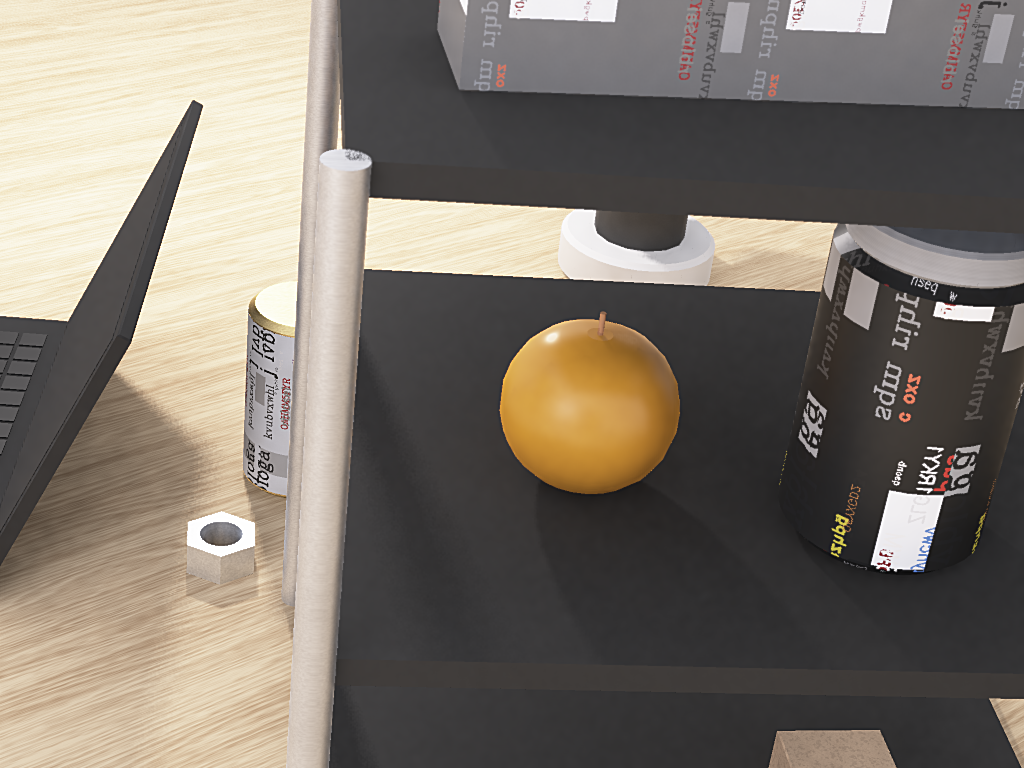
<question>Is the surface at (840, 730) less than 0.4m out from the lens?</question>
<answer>no</answer>
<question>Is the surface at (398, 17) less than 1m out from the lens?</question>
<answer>yes</answer>
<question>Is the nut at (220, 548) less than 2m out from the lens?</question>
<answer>yes</answer>
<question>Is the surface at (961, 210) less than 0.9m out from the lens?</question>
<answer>yes</answer>
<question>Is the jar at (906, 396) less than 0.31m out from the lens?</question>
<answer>no</answer>
